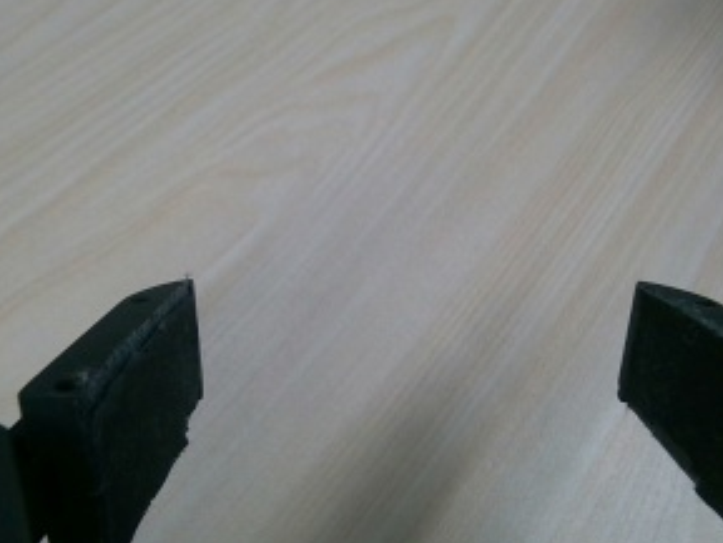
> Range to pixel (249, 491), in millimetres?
Approx. 143 mm.
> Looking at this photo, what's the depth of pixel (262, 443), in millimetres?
Approx. 148 mm.
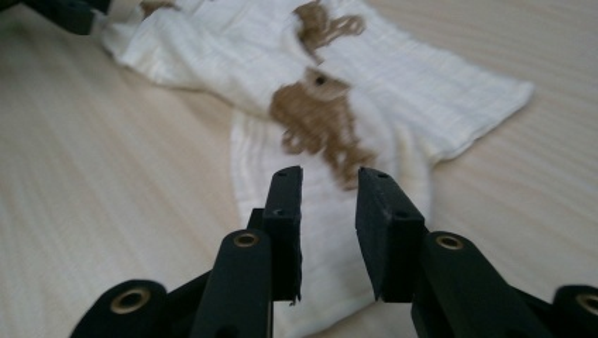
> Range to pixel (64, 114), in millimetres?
Approx. 209 mm.
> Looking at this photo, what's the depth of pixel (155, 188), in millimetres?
Approx. 171 mm.
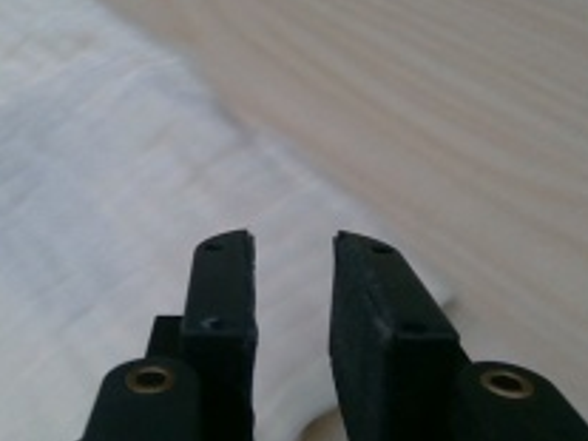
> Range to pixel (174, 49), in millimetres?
Approx. 220 mm.
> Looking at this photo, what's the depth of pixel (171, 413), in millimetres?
Approx. 63 mm.
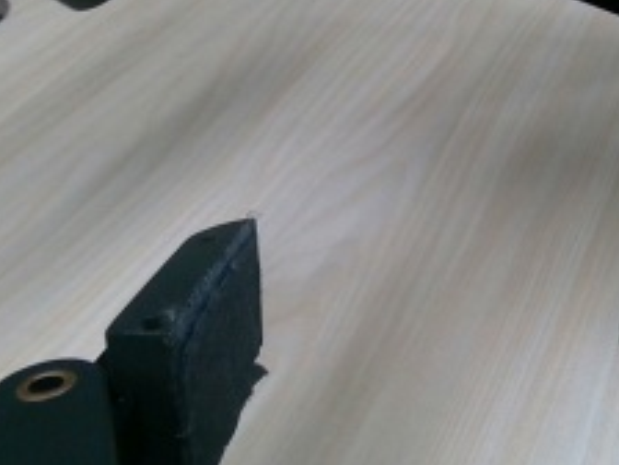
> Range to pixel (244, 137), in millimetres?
Approx. 327 mm.
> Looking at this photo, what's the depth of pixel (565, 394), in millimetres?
Approx. 239 mm.
